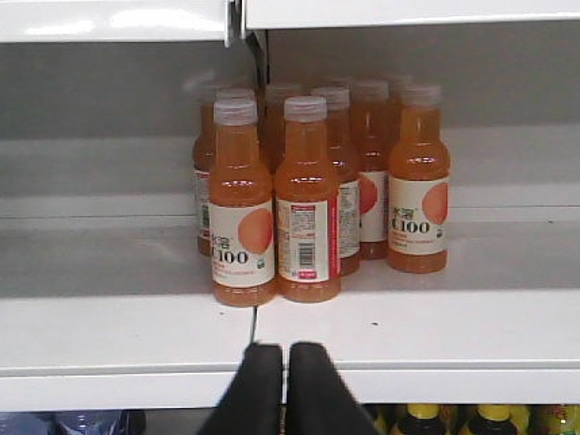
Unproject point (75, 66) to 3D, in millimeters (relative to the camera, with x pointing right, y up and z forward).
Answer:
(-261, 183, 818)

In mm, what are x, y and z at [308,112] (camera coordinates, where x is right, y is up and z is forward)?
(17, 96, 617)

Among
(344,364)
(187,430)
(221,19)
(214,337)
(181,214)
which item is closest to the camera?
(221,19)

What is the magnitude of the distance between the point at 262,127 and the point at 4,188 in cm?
39.6

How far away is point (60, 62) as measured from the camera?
0.817 metres

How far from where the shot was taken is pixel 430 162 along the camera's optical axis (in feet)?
2.256

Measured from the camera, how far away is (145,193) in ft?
2.852

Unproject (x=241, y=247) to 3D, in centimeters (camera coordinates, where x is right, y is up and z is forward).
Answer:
(-4.7, -2.9, 63.5)

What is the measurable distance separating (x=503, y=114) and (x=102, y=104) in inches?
19.49

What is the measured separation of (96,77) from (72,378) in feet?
1.348

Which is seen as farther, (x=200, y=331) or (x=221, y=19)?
(x=200, y=331)

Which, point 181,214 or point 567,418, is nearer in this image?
point 567,418

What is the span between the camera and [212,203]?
2.087 ft

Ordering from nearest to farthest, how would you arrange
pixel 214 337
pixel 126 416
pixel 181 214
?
pixel 214 337 < pixel 126 416 < pixel 181 214

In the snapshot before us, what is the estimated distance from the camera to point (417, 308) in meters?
0.644

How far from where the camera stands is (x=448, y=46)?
2.642 ft

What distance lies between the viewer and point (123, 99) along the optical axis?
831 millimetres

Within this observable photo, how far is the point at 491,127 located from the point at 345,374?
1.391ft

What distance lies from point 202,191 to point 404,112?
9.41 inches

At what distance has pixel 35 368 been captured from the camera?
0.561m

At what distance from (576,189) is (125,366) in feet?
1.973

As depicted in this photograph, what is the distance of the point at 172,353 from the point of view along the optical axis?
0.579 m

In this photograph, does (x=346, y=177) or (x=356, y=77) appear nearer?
(x=346, y=177)
